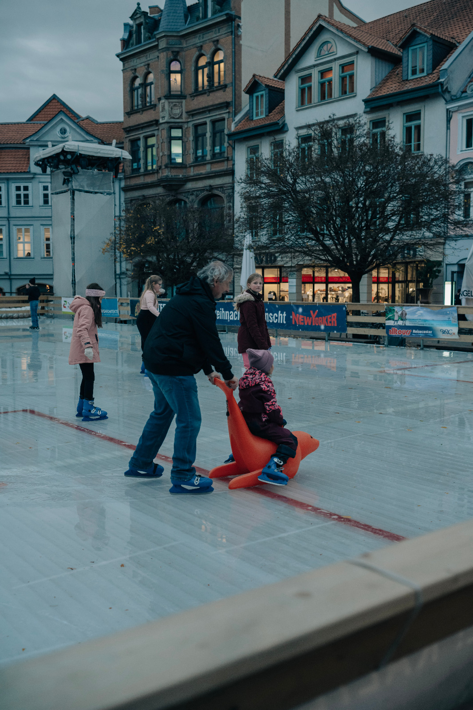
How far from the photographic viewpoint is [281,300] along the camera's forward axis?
1444 inches

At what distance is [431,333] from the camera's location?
17.3m

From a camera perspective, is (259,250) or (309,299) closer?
(259,250)

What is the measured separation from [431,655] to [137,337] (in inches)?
791

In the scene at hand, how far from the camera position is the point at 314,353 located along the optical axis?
16.5 metres

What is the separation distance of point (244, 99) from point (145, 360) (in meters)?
38.0

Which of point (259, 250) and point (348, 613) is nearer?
point (348, 613)

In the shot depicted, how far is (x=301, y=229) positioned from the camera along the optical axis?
966 inches

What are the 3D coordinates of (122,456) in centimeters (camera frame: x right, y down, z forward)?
(-115, 103, 668)

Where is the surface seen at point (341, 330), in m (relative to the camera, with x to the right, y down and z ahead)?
(3.13, -0.73, 19.67)

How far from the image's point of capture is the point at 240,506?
5125 millimetres

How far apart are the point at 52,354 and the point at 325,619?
1596 cm

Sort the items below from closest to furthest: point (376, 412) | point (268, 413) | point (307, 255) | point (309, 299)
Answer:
point (268, 413), point (376, 412), point (307, 255), point (309, 299)

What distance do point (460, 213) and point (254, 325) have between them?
23297 millimetres

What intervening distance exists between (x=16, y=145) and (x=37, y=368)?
42.0m

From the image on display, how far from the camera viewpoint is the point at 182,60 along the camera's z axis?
41.7m

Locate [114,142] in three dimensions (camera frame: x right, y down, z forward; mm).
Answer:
(-5999, -10441, 32406)

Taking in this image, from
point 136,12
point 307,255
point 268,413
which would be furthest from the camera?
point 136,12

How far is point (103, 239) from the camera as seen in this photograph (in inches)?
1187

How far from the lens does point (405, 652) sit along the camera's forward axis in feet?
5.44

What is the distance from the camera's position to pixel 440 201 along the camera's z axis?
22656 millimetres

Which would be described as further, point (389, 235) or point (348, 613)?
point (389, 235)

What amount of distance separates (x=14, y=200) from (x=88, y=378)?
46.3m
